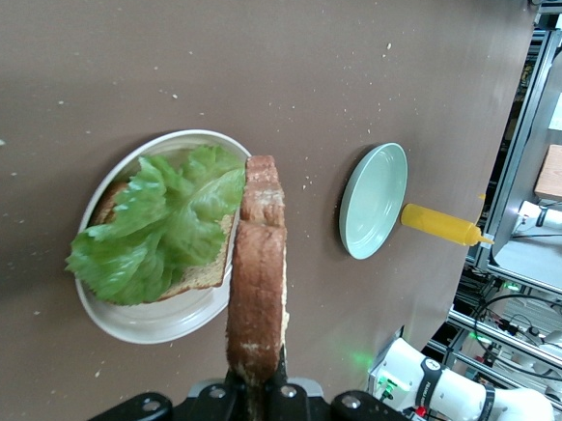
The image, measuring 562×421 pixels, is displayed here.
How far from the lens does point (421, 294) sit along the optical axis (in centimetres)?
115.5

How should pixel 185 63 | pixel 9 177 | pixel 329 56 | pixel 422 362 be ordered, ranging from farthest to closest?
pixel 422 362, pixel 329 56, pixel 185 63, pixel 9 177

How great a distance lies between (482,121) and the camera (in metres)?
1.09

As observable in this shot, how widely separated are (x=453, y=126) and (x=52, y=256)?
2.895 feet

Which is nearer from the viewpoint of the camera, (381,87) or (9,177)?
(9,177)

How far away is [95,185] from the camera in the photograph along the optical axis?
28.7 cm

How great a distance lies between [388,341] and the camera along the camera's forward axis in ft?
3.39

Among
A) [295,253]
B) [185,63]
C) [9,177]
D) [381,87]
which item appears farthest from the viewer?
[381,87]

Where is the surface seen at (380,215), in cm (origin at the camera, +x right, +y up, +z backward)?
(18.5, -1.0, -69.0)

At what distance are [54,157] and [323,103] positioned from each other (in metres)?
0.32

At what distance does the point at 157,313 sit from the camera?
0.35 metres

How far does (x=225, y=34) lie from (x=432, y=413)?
3.535ft

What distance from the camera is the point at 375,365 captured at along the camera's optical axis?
3.295 feet

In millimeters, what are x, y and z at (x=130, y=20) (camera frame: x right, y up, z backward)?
(-108, 136, -271)

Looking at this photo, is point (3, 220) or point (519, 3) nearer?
point (3, 220)

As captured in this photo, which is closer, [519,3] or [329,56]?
[329,56]

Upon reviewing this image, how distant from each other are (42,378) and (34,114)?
20.6 cm

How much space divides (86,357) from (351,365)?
2.169 feet

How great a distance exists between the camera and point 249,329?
120 mm

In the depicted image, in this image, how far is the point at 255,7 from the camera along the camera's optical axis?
350mm

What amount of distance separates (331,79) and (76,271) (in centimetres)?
36.3

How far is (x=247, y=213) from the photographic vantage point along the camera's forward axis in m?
0.15

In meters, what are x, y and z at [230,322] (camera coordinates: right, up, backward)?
(-0.017, -0.037, -0.123)
